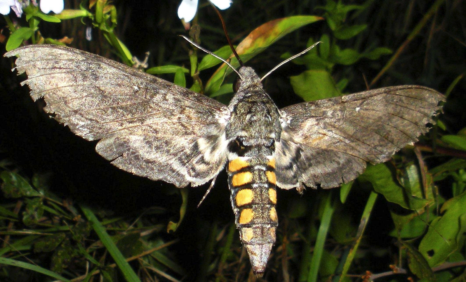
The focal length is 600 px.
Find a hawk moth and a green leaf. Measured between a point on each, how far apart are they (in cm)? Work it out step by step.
Hawk moth: pixel (224, 132), depth ≈ 15.3 cm
Green leaf: pixel (259, 44), depth ≈ 15.9 cm
Difference in the image plane ≈ 2.6 cm
Depth difference = 15.9 - 15.3 = 0.6 cm
Distance = √(difference in the image plane² + depth difference²) = √(2.6² + 0.6²) = 2.7 cm
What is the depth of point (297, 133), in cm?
15.9
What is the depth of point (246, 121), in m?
0.148
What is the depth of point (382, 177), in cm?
17.4
